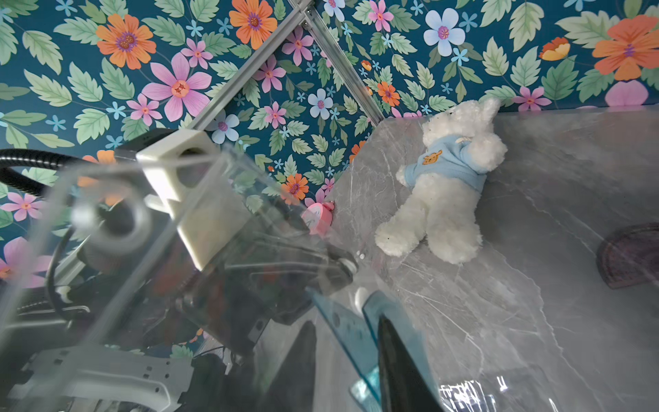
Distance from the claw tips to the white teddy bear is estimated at 12.8 inches.
